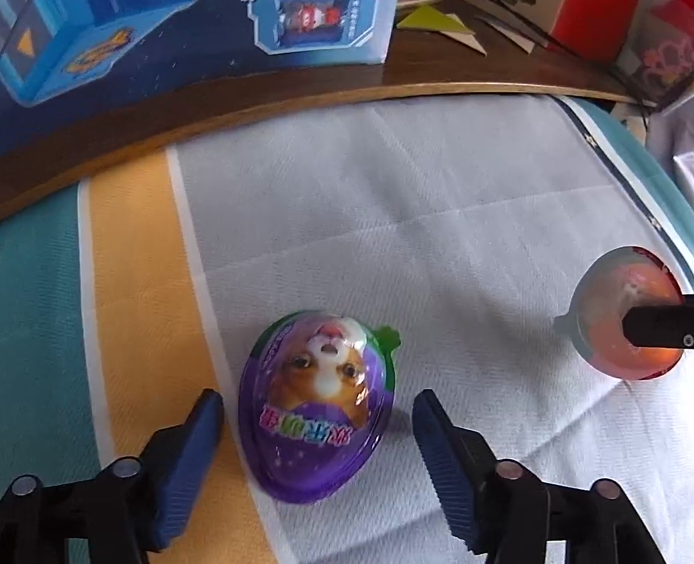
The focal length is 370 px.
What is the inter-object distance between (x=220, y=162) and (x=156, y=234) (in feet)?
0.164

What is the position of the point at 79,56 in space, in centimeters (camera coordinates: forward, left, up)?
(12.2, 13.0, 11.8)

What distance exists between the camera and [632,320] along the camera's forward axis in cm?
11.9

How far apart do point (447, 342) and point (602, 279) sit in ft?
0.234

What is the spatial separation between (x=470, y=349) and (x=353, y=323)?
0.054 m

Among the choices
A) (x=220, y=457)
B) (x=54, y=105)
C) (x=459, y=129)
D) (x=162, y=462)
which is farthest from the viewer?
(x=459, y=129)

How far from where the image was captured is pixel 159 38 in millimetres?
139

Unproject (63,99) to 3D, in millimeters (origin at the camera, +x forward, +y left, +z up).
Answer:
(136, 148, 103)

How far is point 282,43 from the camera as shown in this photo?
17.4 centimetres

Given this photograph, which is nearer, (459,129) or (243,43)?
(243,43)

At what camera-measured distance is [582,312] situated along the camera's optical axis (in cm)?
12.9

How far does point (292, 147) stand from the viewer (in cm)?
18.3

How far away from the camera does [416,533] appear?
0.103m

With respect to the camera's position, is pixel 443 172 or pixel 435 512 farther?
pixel 443 172

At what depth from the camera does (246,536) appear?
9.5 centimetres

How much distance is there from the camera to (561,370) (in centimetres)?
14.2

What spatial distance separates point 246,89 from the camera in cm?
17.9

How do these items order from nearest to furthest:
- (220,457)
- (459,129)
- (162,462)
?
1. (162,462)
2. (220,457)
3. (459,129)

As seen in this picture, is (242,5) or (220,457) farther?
(242,5)

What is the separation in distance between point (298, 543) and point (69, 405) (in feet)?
0.325

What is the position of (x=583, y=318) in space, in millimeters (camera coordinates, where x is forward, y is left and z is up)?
(129, -98, -13)

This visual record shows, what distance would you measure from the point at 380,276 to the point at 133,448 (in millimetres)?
118

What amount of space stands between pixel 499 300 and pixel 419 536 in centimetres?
10.4
